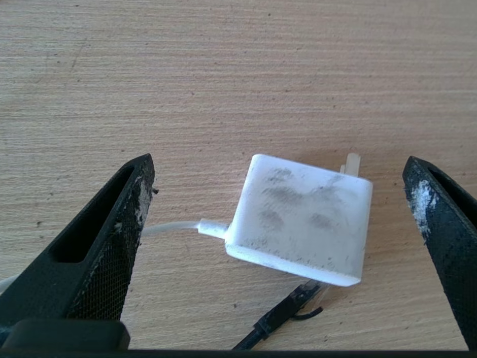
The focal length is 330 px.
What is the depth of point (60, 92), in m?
0.190
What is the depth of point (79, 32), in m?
0.204
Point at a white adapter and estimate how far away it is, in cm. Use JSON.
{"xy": [295, 232], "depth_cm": 14.2}
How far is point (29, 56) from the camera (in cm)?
19.4
